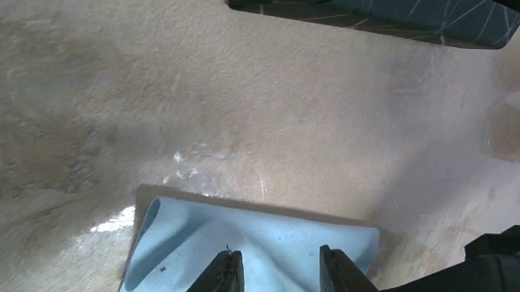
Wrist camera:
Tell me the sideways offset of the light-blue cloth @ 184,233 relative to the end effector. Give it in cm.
left 3 cm
